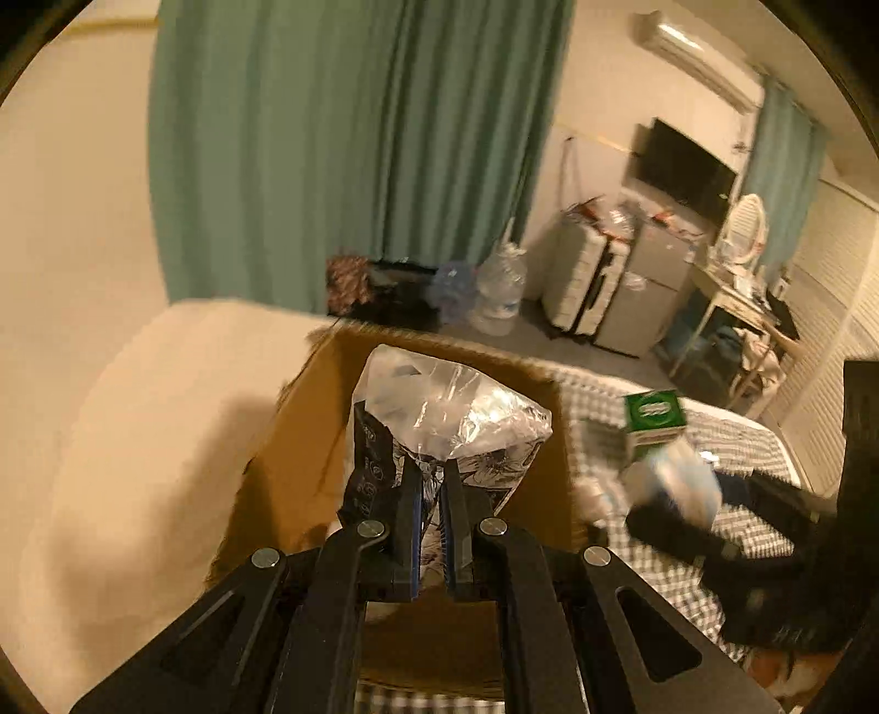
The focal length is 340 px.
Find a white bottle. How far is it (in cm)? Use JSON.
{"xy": [501, 273], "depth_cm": 147.1}
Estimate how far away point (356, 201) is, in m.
1.60
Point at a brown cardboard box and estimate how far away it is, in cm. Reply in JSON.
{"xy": [438, 643], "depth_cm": 23.8}
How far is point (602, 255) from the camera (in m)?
1.42
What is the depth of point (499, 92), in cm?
131.3
